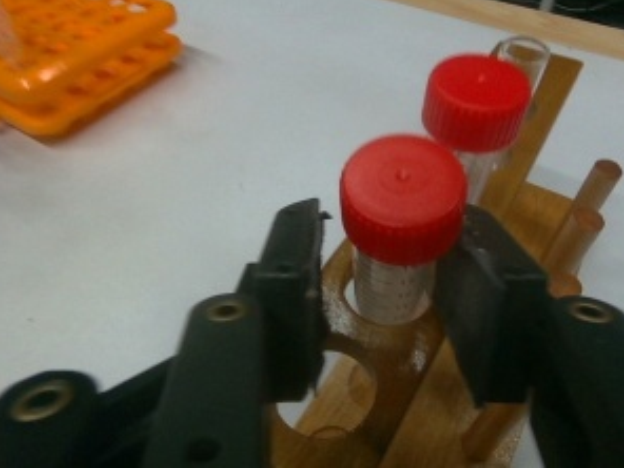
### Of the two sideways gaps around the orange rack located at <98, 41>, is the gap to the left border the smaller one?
Yes.

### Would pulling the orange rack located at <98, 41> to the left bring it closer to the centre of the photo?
No.

